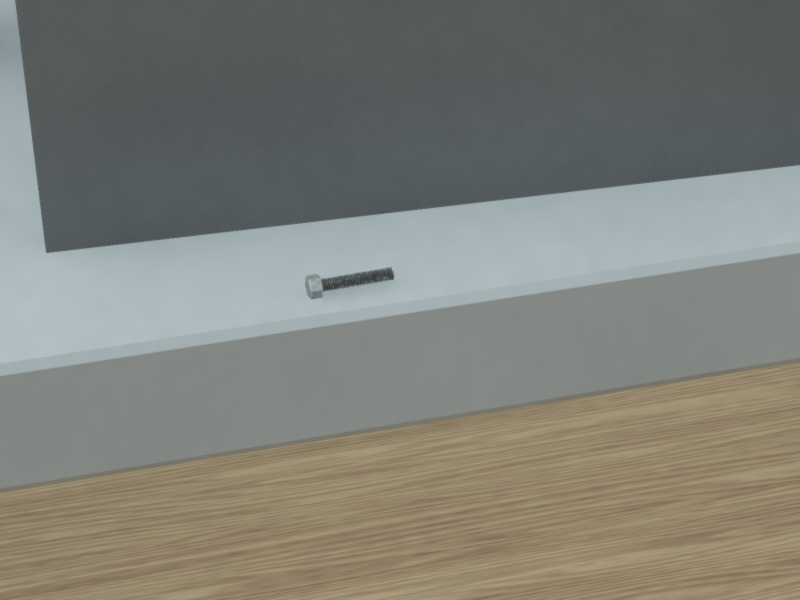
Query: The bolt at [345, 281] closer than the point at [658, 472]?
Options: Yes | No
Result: Yes
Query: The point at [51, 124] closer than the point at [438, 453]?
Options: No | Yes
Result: Yes
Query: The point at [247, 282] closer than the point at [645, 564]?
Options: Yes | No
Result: Yes
